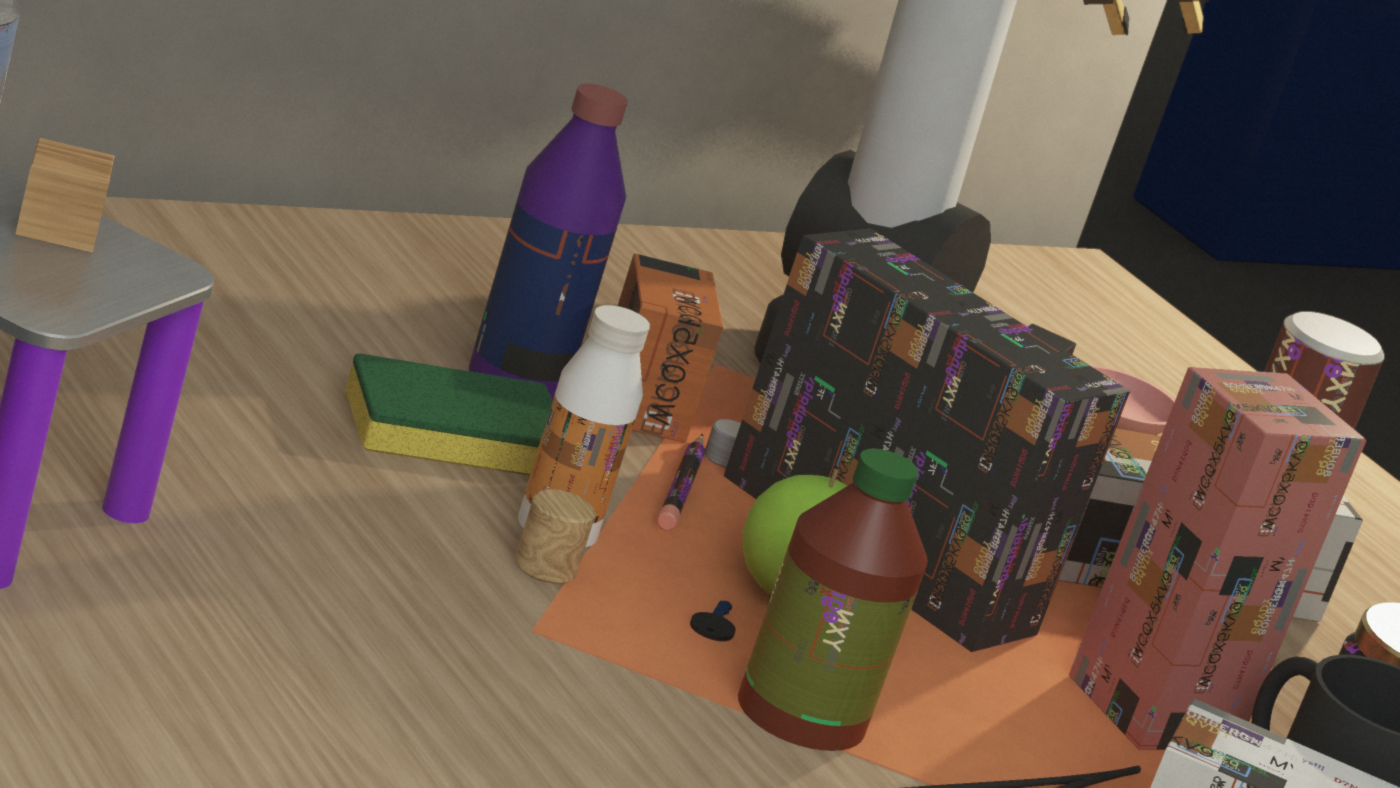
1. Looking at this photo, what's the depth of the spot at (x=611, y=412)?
1.73 metres
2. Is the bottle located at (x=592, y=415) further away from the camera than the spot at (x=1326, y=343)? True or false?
False
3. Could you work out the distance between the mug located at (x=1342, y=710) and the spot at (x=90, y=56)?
0.86 metres
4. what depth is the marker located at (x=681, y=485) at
1.84 metres
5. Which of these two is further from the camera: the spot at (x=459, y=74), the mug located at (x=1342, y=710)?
The spot at (x=459, y=74)
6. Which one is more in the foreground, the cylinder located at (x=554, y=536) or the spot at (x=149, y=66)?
The cylinder located at (x=554, y=536)
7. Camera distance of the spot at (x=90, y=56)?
2.00 metres
